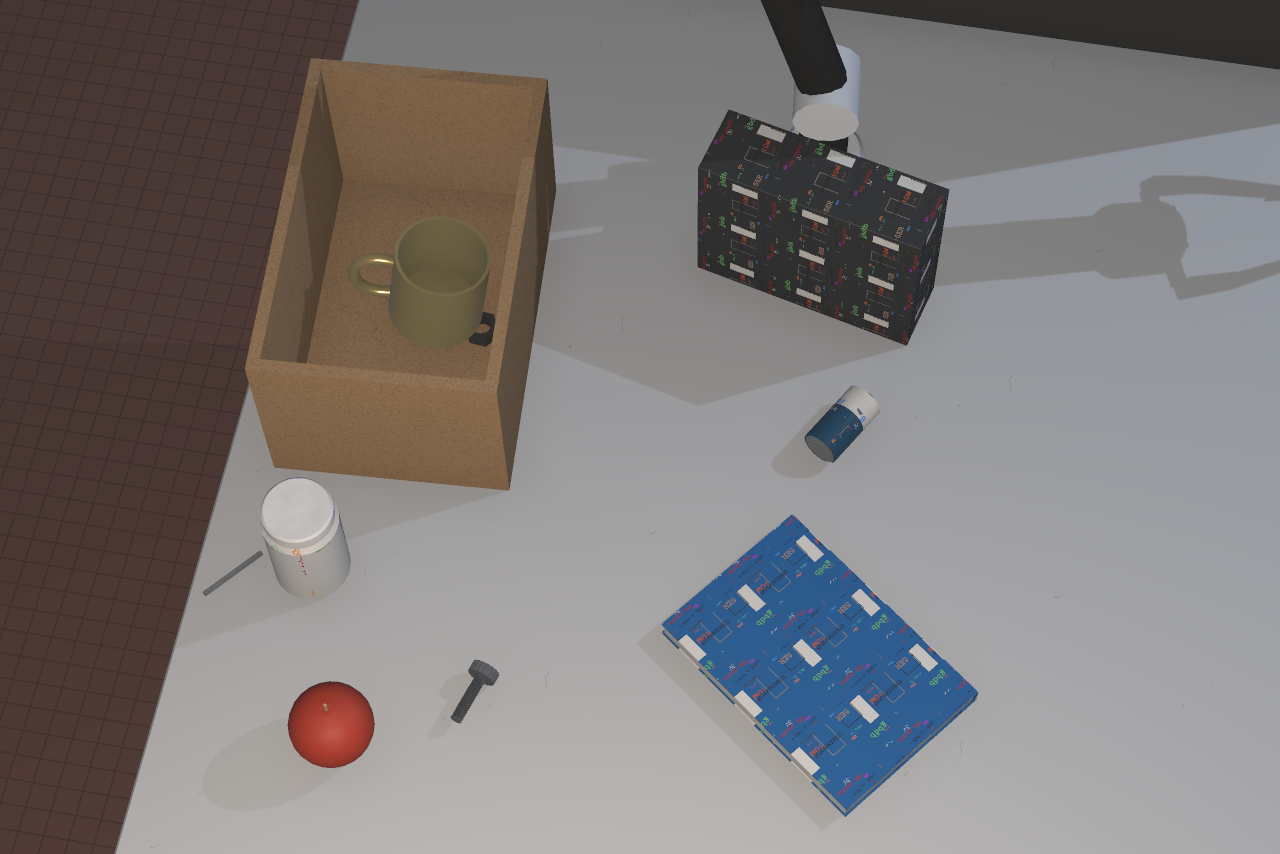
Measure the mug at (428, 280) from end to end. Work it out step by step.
True span ≈ 10.4 cm
Edges: (391, 318), (479, 232)
Apparent span = √((479 - 391)² + (318 - 232)²) = 123 px
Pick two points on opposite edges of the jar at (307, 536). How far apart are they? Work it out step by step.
True span ≈ 6.2 cm
Edges: (267, 549), (342, 526)
Apparent span = √((342 - 267)² + (549 - 526)²) = 78 px
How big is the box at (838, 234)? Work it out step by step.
True span ≈ 21.4 cm
Edges: (698, 184), (936, 270)
Apparent span = √((936 - 698)² + (270 - 184)²) = 253 px
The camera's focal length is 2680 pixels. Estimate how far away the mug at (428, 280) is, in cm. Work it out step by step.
Depth = focal length × true span / apparent span = 2680 × 10.4 / 123 = 226.6 cm
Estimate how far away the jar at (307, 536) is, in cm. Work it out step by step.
Depth = focal length × true span / apparent span = 2680 × 6.2 / 78 = 213.0 cm
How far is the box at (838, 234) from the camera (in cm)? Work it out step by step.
Depth = focal length × true span / apparent span = 2680 × 21.4 / 253 = 226.7 cm
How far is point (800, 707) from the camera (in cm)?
212.8
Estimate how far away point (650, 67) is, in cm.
244.1
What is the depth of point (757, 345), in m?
2.30
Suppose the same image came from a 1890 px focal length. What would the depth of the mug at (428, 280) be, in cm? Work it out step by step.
Depth = focal length × true span / apparent span = 1890 × 10.4 / 123 = 159.8 cm
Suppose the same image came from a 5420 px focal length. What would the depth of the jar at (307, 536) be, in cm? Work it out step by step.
Depth = focal length × true span / apparent span = 5420 × 6.2 / 78 = 430.8 cm
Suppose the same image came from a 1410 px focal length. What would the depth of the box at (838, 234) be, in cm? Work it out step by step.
Depth = focal length × true span / apparent span = 1410 × 21.4 / 253 = 119.3 cm
